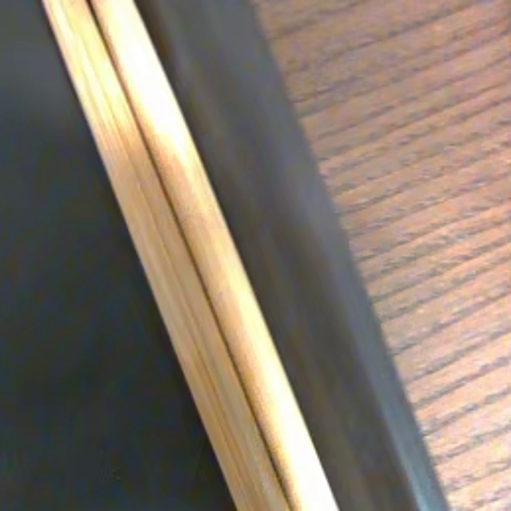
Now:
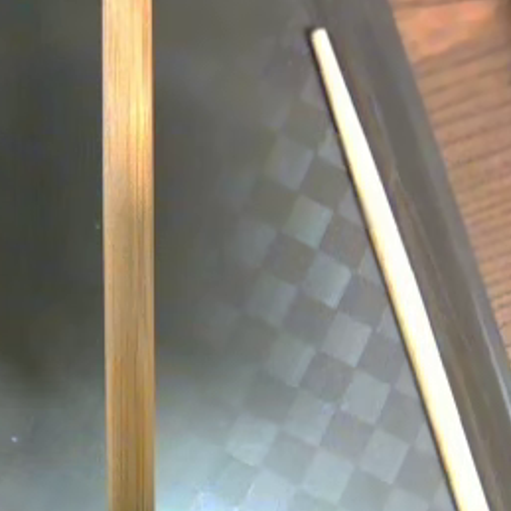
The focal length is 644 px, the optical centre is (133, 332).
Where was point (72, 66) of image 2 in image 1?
out of view
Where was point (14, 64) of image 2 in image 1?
out of view
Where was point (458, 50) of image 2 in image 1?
out of view
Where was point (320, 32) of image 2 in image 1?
out of view
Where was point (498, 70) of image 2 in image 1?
out of view
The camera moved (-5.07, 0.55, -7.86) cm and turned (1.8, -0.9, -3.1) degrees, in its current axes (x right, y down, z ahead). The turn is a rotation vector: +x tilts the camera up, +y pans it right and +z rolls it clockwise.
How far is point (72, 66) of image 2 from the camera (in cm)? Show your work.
Same point in image 1: out of view, so can't triangulate
Depth ≈ 18.0 cm
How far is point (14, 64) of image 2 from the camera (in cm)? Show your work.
Same point in image 1: out of view, so can't triangulate
Depth ≈ 17.9 cm
